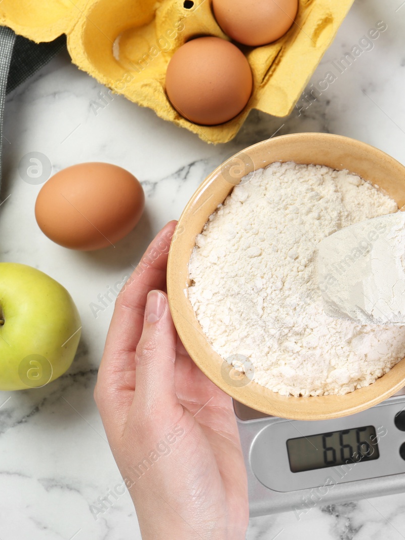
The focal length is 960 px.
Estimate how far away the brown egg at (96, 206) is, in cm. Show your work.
Edge pixels: (34, 208), (143, 207)
True size ~ 5.9 cm
Size in pixels = sqrt((143 - 34)**2 + (208 - 207)**2) = 109 px
Distance = focal length * true size / size in pixels = 960 * 5.9 / 109 = 52.0 cm
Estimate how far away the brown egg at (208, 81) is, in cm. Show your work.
Edge pixels: (208, 36), (208, 125)
True size ~ 4.7 cm
Size in pixels = 125 - 36 = 89 px
Distance = focal length * true size / size in pixels = 960 * 4.7 / 89 = 50.7 cm
